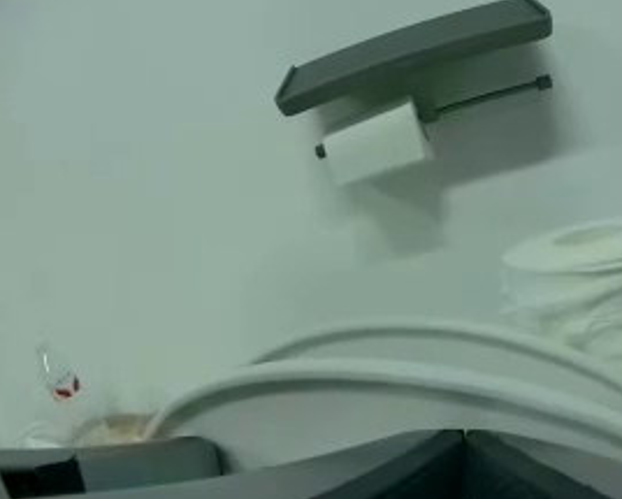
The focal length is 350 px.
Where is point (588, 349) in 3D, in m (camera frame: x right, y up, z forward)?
(0.117, -0.045, 0.116)

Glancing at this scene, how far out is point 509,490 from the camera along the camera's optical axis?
6.6 centimetres

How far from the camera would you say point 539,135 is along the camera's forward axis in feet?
1.056

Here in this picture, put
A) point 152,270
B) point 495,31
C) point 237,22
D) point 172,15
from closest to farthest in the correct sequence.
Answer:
point 495,31 → point 237,22 → point 172,15 → point 152,270

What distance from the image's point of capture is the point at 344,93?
1.116ft

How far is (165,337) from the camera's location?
2.154ft

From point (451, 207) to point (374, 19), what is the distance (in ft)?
0.809

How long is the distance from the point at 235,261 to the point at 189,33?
34.4 centimetres

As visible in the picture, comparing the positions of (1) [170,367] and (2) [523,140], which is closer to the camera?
(2) [523,140]

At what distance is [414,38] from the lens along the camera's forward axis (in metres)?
0.322

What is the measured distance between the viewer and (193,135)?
537 millimetres

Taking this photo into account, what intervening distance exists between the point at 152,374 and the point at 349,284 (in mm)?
482

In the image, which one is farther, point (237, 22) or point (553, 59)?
point (237, 22)

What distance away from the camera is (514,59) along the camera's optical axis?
320mm

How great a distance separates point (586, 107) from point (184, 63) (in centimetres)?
55.4

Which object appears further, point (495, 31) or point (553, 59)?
point (553, 59)

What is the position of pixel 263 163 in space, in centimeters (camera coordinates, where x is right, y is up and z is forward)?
(-6.6, 11.2, 48.8)

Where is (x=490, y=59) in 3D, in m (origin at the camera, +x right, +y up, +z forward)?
(0.184, 0.221, 0.332)

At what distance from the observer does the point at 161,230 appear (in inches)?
23.78

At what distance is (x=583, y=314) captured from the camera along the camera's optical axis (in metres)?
0.117

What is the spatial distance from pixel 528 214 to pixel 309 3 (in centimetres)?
38.3

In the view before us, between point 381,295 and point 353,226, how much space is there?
0.314 feet

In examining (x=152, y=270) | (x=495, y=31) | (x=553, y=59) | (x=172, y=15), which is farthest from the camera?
(x=152, y=270)
